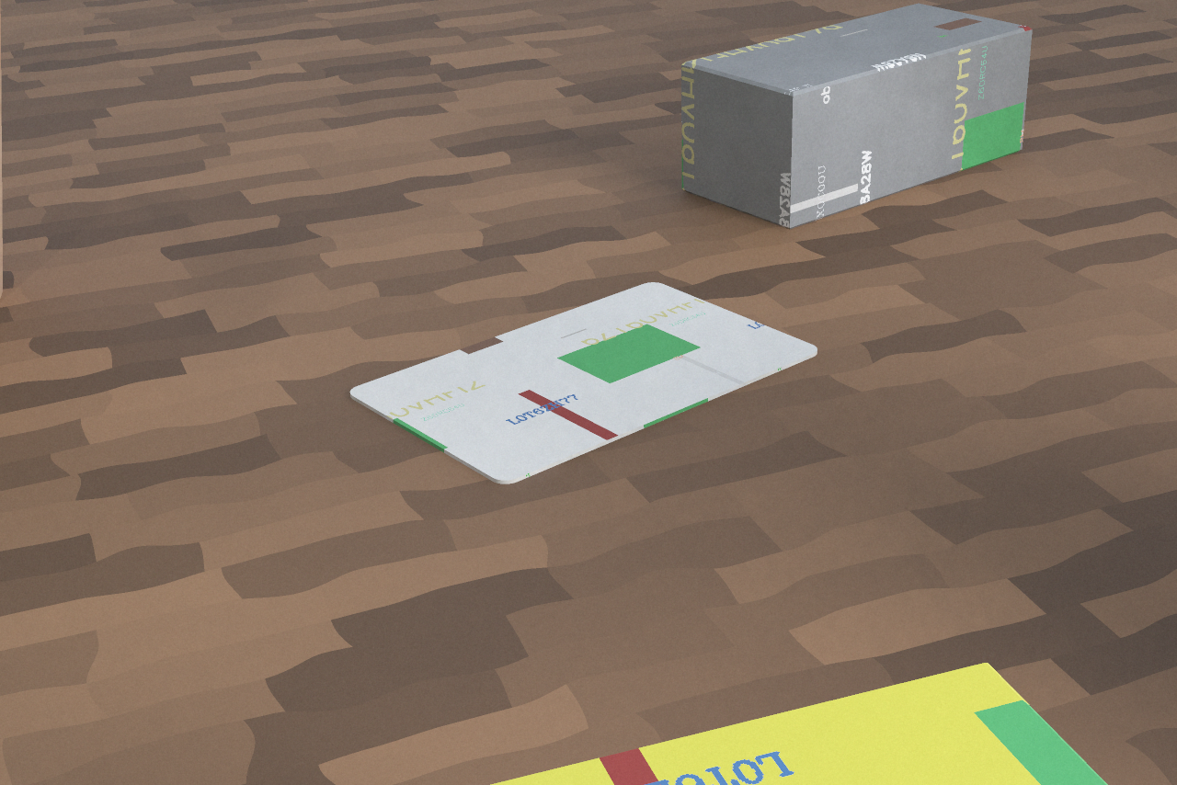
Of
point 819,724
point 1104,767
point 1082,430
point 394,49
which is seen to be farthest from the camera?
point 394,49

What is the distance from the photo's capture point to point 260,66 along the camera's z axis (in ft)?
1.923

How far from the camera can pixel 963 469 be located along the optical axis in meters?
0.314

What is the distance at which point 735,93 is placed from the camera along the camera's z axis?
428 millimetres

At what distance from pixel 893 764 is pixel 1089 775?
0.016 meters

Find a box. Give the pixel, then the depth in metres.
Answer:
(852,111), 0.428 metres

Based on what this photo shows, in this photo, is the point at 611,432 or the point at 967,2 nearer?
the point at 611,432

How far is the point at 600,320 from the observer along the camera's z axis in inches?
14.89

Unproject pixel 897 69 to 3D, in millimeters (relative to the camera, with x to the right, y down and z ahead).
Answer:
(79, -83, 433)

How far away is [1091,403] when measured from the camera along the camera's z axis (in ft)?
1.102

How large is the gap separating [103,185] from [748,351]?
211 mm

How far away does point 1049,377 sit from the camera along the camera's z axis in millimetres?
347

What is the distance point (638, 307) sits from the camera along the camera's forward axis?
0.384 m

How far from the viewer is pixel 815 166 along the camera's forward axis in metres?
0.425

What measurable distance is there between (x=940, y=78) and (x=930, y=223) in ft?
0.142

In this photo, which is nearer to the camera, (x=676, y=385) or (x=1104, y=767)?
(x=1104, y=767)

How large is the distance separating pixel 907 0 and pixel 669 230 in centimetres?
26.0

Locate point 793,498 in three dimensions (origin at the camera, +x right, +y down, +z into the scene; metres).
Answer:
(0.037, 0.019, 0.306)
